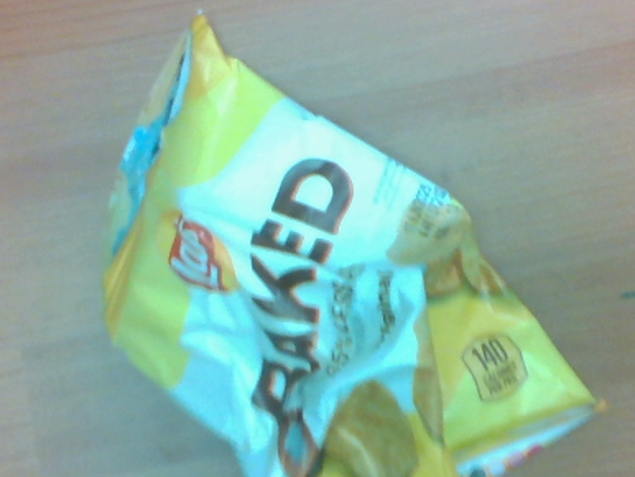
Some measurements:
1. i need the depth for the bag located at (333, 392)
Roughly 25.2 centimetres from the viewpoint.
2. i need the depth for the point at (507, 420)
Roughly 29.0 centimetres from the viewpoint.
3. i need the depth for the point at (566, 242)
Roughly 30.3 centimetres from the viewpoint.
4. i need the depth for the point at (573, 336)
Roughly 29.9 centimetres from the viewpoint.
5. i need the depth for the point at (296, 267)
Roughly 27.5 centimetres from the viewpoint.
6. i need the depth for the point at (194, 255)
Roughly 26.2 centimetres from the viewpoint.
